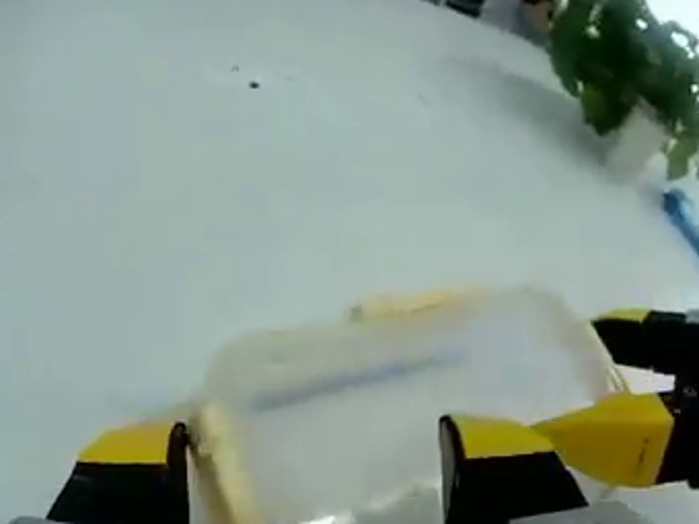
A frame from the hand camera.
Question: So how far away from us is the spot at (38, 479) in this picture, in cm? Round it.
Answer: ~13 cm

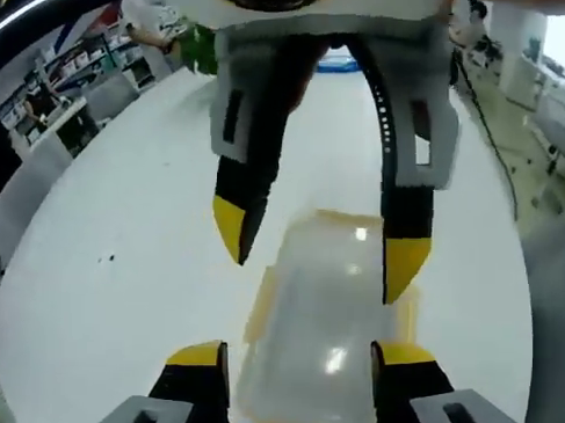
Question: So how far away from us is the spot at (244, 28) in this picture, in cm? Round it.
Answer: ~8 cm

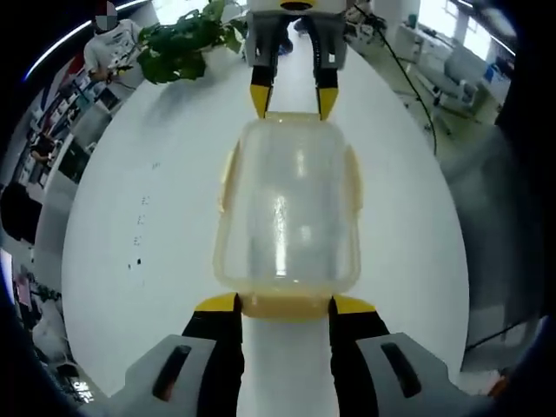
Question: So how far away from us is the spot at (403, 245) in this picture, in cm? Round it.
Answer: ~22 cm

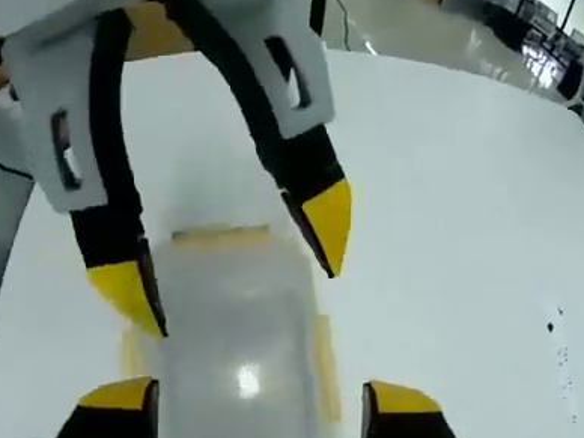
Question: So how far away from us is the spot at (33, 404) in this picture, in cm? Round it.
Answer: ~16 cm

